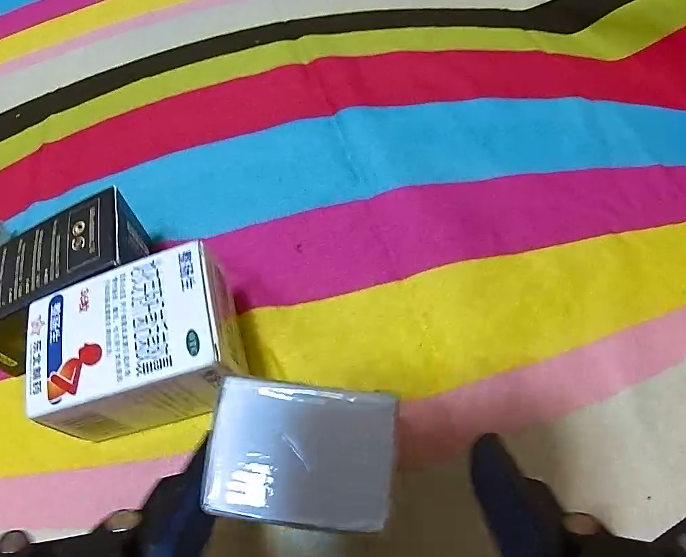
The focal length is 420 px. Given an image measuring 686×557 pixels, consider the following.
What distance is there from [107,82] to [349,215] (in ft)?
0.789

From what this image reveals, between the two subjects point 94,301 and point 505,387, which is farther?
point 505,387

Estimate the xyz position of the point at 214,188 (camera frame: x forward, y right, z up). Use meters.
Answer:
(0.186, -0.059, 0.043)

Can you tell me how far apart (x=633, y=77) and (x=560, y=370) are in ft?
0.934

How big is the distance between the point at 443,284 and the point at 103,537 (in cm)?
13.6

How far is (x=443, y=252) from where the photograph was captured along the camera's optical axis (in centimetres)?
16.2

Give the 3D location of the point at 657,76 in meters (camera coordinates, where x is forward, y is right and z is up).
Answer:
(0.252, 0.263, 0.183)

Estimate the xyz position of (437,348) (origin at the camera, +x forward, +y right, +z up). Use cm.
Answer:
(14.1, 3.3, -2.4)

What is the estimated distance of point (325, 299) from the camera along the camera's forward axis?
0.500 ft

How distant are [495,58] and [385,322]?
21.9cm

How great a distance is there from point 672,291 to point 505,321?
3.69 inches

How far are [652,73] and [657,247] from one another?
8.52 inches

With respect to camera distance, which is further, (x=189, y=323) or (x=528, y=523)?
(x=189, y=323)

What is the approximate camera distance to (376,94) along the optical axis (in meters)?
0.223

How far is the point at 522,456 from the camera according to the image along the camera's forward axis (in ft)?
0.392

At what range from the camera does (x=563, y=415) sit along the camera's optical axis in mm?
126

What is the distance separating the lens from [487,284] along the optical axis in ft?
0.506

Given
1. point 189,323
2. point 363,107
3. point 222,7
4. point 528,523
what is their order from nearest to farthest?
point 528,523 < point 189,323 < point 363,107 < point 222,7

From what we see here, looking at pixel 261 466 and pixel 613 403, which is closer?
pixel 261 466

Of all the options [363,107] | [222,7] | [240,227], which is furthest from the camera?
[222,7]

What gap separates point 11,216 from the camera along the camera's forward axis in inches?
7.58

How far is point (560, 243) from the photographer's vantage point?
0.538ft

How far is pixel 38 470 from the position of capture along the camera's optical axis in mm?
119
